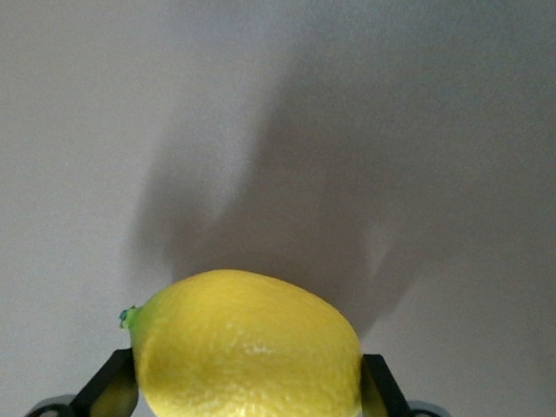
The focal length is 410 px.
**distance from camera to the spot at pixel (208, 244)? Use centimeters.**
17.4 cm

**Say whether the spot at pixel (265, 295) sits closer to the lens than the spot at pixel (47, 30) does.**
yes

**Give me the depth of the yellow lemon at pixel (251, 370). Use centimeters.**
12.1 cm

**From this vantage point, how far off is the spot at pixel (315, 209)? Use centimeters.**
16.8 cm

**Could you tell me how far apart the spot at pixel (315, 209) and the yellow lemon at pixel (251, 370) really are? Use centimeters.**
7.2 cm

